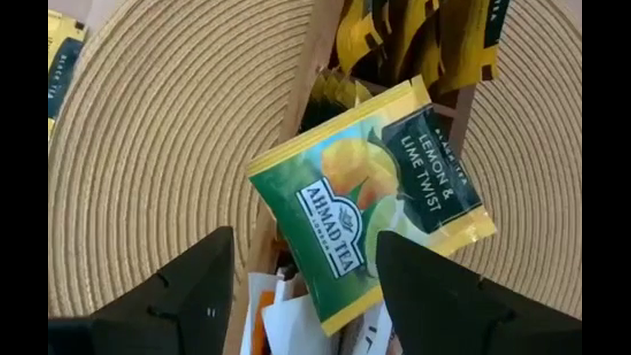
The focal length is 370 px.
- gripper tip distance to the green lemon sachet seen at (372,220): 3 cm
